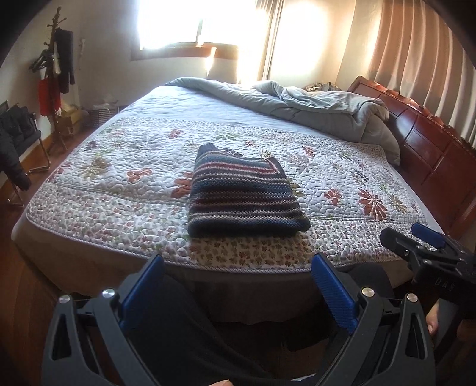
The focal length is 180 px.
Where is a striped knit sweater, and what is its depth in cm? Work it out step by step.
Position in the image: (237, 196)
Endpoints: (191, 190), (291, 189)
Size in pixels = sqrt((291 - 191)^2 + (190 - 189)^2) = 100 px
True size: about 23.9 cm
Distance = focal length * true size / size in pixels = 180 * 23.9 / 100 = 43.0 cm
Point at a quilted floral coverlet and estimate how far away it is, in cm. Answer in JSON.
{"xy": [119, 193], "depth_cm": 41.0}
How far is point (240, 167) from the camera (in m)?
0.454
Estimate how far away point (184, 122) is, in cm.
85.0
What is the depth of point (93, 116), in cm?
158.9
